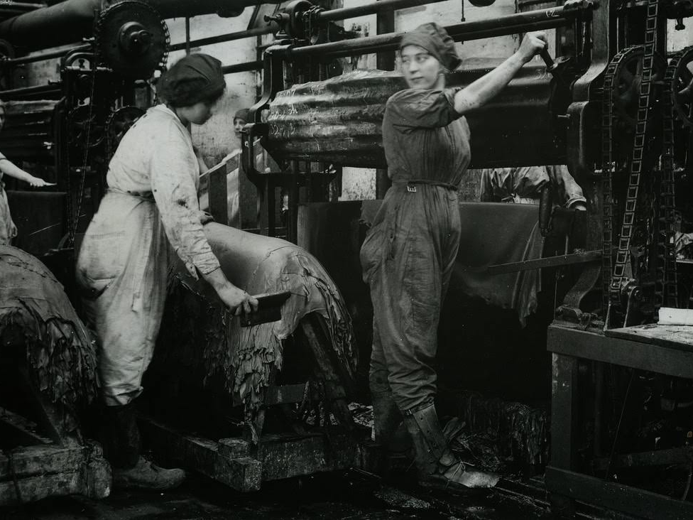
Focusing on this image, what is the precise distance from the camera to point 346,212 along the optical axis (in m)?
5.64

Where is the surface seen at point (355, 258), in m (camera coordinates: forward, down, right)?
(5.62, -0.01, 0.06)

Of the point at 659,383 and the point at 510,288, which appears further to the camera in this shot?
the point at 510,288

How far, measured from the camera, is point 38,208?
29.8 ft

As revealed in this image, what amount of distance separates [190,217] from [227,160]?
5.04 metres

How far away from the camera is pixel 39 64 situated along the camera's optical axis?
14736 millimetres

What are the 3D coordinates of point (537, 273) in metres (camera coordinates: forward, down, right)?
(4.63, 0.07, 1.05)

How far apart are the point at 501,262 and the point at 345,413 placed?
53.1 inches

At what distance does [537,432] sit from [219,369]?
173 centimetres

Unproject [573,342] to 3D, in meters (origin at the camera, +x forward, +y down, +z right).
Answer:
(3.59, 0.35, 0.97)

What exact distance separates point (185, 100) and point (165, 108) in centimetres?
12

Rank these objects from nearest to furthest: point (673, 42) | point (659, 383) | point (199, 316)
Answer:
point (659, 383) → point (199, 316) → point (673, 42)

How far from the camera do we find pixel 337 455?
166 inches

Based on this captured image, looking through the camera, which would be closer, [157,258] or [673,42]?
[157,258]

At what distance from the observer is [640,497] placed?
338 centimetres

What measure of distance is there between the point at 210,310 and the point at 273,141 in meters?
1.41

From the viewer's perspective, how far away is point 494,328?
5.12 meters

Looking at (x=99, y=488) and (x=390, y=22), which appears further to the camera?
(x=390, y=22)

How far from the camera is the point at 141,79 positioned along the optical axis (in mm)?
8746

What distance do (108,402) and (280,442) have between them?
889 millimetres

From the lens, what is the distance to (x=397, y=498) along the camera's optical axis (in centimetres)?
408

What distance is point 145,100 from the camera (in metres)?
12.7

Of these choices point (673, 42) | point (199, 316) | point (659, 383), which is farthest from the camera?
point (673, 42)
